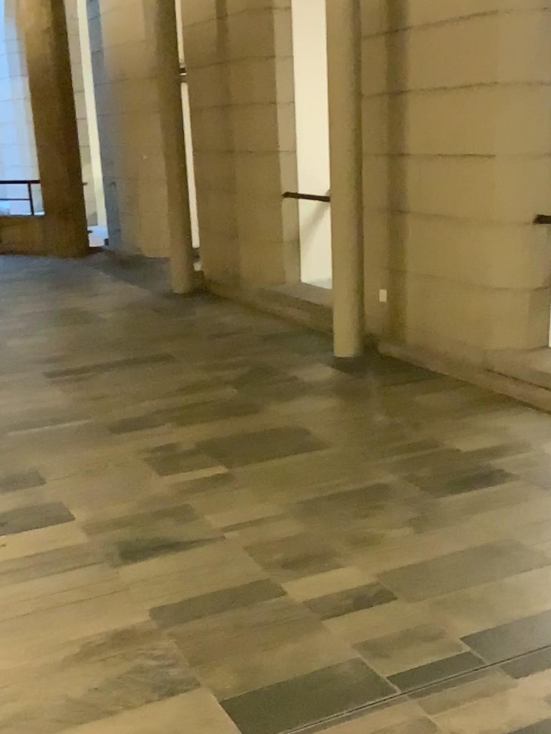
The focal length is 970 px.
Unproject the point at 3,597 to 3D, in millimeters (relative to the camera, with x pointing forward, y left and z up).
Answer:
(3246, 910, -772)

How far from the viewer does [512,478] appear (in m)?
4.14

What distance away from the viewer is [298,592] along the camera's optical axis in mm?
3200

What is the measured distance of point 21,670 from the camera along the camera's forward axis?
2778mm

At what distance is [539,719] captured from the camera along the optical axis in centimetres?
242

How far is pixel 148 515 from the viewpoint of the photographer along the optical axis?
3.91m

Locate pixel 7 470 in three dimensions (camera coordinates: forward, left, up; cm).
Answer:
(450, 123, -48)

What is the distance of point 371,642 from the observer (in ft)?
9.38

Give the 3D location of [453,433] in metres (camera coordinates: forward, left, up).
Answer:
(4.76, -0.88, -0.33)

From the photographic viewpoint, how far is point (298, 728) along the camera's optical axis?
8.02 feet

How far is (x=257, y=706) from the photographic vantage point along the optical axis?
2.56 meters

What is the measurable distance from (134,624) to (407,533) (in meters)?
1.14

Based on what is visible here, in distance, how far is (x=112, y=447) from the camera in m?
4.77
